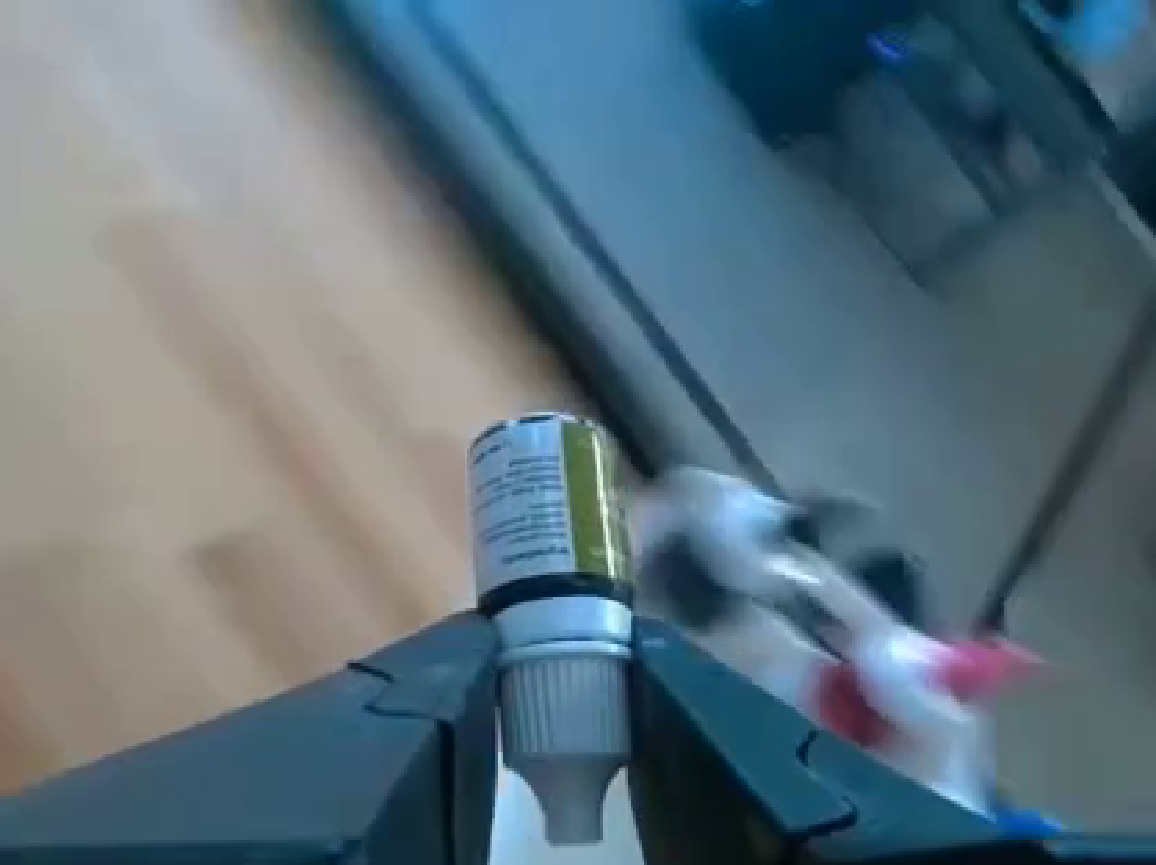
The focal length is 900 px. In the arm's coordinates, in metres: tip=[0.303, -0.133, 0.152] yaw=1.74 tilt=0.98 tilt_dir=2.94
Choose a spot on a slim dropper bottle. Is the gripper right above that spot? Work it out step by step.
Slim dropper bottle: at (543, 526)
Spot straight below the gripper: (568, 653)
Offset right in the picture: about -0.009 m
Offset up in the picture: about 0.011 m
Picture right, in the arm's axes = (cos(yaw), sin(yaw)) = (cos(1.74), sin(1.74)) = (-0.168, 0.986)
Picture up, in the arm's axes = (-sin(yaw), cos(yaw)) = (-0.986, -0.168)
Move = offset right * picture right + offset up * picture up = -0.009 * (-0.168, 0.986) + 0.011 * (-0.986, -0.168) = (-0.009, -0.011) m
Target = tip + move = (0.303, -0.133) + (-0.009, -0.011) = (0.294, -0.144) m
Length of the move = sqrt((-0.009)^2 + (-0.011)^2) = 0.014 m
Lined up (within 0.02 m)? 0.014 < 0.02, so yes
